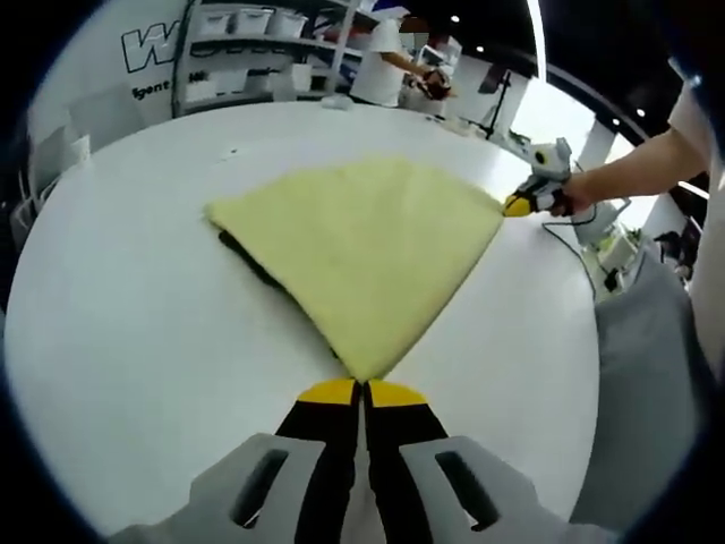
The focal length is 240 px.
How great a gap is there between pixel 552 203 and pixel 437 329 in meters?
0.34

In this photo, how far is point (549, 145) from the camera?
281 millimetres

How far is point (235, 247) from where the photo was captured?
171mm

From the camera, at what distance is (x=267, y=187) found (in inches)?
9.21

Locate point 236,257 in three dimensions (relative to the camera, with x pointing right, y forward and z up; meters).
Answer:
(-0.100, 0.164, 0.010)

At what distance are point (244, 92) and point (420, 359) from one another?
8.093 ft

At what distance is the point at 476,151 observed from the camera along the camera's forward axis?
818 mm

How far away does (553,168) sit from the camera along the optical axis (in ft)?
0.95

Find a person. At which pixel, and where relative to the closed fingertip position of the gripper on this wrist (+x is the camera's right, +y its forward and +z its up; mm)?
(386,67), offset (123, 952, 1299)

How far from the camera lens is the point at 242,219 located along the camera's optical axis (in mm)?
191

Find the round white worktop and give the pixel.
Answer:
(126, 328)

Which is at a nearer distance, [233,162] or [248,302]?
[248,302]

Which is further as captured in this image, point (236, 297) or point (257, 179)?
point (257, 179)

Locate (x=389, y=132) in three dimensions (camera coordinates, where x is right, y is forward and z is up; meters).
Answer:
(0.063, 0.605, 0.399)

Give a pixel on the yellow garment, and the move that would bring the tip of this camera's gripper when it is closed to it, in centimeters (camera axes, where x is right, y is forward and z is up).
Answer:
[363,245], offset (-0.1, 7.1, 7.2)

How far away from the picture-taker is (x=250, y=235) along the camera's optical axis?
17.8cm

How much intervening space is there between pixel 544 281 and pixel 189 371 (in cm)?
35.8

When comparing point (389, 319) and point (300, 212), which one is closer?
point (389, 319)

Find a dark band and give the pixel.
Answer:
[250,257]

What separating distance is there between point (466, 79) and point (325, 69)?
3413 millimetres

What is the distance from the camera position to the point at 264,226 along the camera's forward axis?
18.8cm
